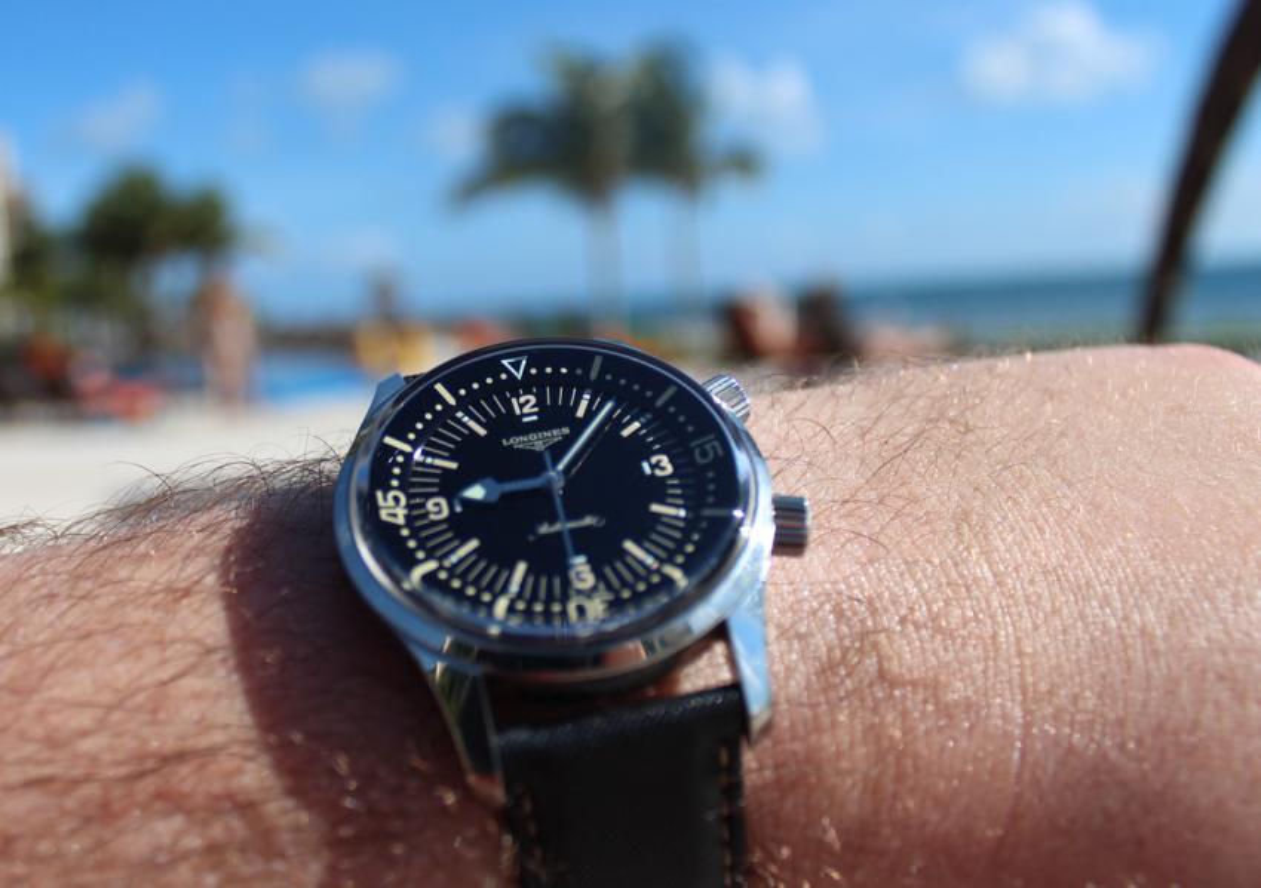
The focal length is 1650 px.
1. Is it point <850, 507> or the watch bezel that's closer to the camera?
the watch bezel
2. quick q: the stainless steel watch case under 20 cm from the cam? Answer yes or no.
yes
3. Quick one: depth of the watch lug near <466, 721>? A rough figure will do.
15 cm
4. From where this photo was taken, how far away is the black watch dial near <554, 491>? A rough figure will do.
17 cm
5. How much distance separates the camera from point <990, 589>? A rough figure will do.
17 cm
6. How far is point <379, 512> from me, looking through this camera? A rough figure will do.
17 cm
7. is the camera less than 8 cm away from point <472, 500>
Answer yes or no.
no
